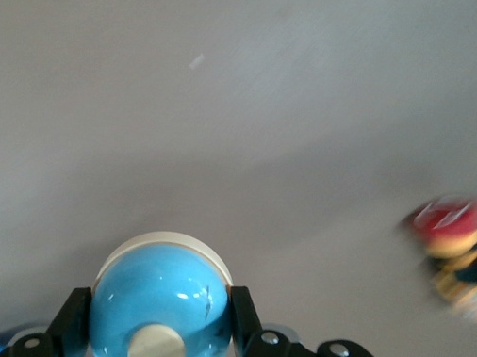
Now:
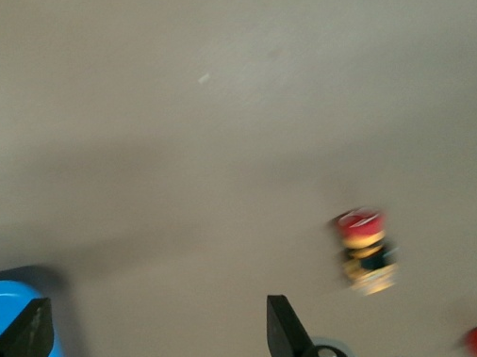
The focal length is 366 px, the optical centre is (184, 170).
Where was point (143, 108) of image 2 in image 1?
[128, 114]
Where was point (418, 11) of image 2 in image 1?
out of view
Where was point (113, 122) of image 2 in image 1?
[95, 137]
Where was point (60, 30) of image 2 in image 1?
[16, 38]
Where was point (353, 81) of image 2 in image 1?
[401, 27]
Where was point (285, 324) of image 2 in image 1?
on the gripper
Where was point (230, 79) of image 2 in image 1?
[231, 57]
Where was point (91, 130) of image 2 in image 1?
[71, 151]
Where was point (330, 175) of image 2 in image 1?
[390, 160]
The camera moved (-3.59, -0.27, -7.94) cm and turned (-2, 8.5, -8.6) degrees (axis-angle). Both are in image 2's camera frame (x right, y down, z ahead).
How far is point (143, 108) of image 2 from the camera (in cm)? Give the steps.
Same point in image 1: (128, 114)
Lens distortion: small
Without the rotation = (128, 114) rotated by (2, -8.5, 8.6) degrees = (81, 87)
Shift in x = 81 - 143 = -62 px
Pixels from centre = 81 - 184 = -103 px
Depth = (focal length · move right - pixels from centre · move ahead) / shift = (366 · (-3.59) - (-103) · (-7.94)) / (-62) = (-1313.94 - 817.82) / (-62) = -2131.76 / (-62) = 34.4 cm
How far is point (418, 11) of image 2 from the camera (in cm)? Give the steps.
Same point in image 1: out of view, so can't triangulate
Depth by eye ≈ 34.6 cm
